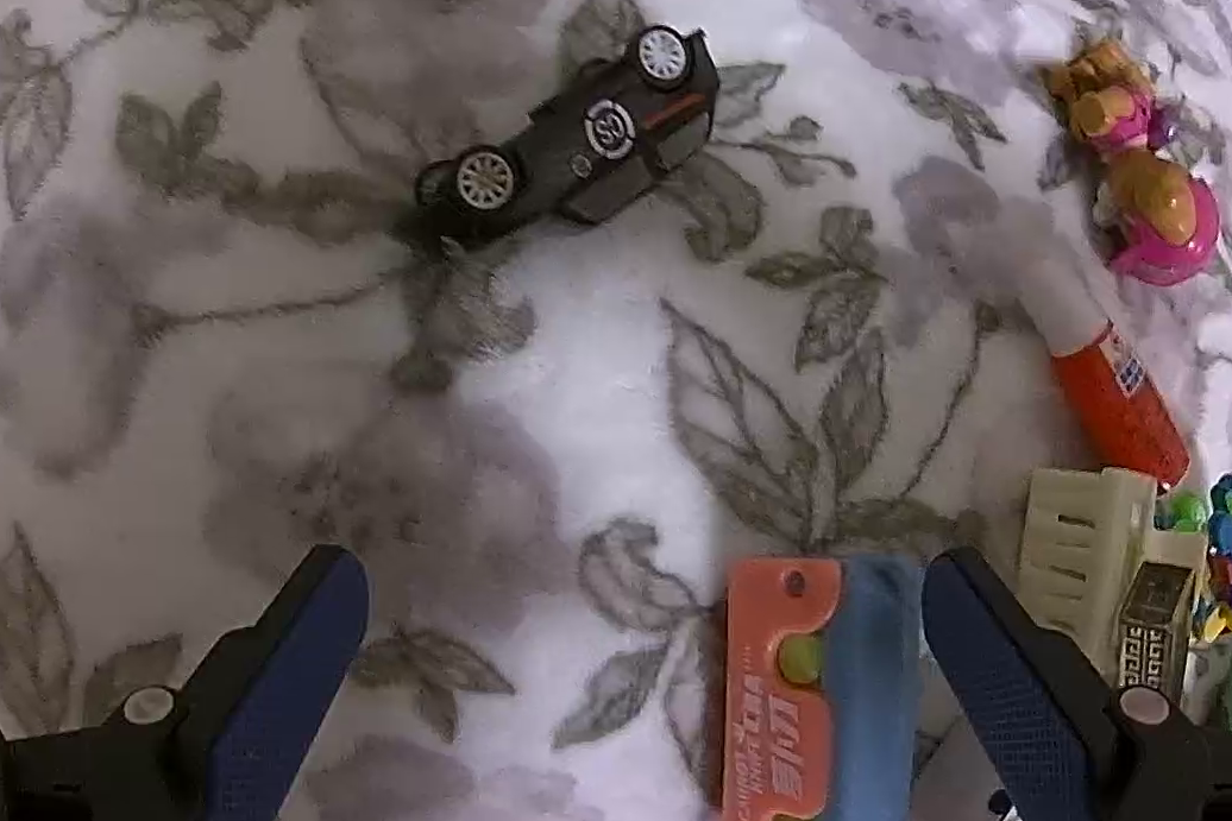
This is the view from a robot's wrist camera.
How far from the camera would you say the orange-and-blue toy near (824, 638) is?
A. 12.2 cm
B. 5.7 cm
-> A.
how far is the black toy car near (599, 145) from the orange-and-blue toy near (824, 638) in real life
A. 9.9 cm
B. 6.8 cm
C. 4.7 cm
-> A.
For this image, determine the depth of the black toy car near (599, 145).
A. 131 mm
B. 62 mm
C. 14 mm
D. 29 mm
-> A.
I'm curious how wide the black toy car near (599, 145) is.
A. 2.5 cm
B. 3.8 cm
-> A.
